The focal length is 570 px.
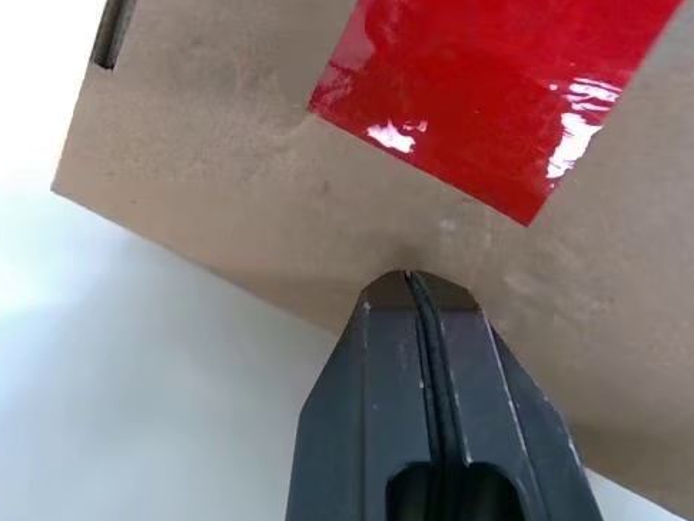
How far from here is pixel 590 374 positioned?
9.7 centimetres

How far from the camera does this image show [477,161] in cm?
9.2

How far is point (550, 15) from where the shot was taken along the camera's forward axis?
8.4 cm

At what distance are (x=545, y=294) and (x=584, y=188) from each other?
0.062ft

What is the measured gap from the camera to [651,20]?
8.2 centimetres

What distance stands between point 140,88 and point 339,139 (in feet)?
0.118

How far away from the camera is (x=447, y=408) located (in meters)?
0.067

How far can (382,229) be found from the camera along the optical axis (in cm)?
9.8

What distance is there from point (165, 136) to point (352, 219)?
3.6cm

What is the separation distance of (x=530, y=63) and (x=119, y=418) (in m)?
0.101

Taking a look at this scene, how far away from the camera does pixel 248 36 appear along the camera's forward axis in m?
0.092

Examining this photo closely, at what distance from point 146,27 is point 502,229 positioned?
69 millimetres

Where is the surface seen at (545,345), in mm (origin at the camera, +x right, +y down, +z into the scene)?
(35, 15, 98)

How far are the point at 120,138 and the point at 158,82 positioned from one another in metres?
0.013

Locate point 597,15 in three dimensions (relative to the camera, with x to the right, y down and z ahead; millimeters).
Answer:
(38, -37, 83)

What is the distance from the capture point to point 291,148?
97mm

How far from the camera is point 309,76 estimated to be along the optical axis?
0.304 ft

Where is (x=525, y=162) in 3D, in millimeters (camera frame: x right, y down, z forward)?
(29, -16, 91)
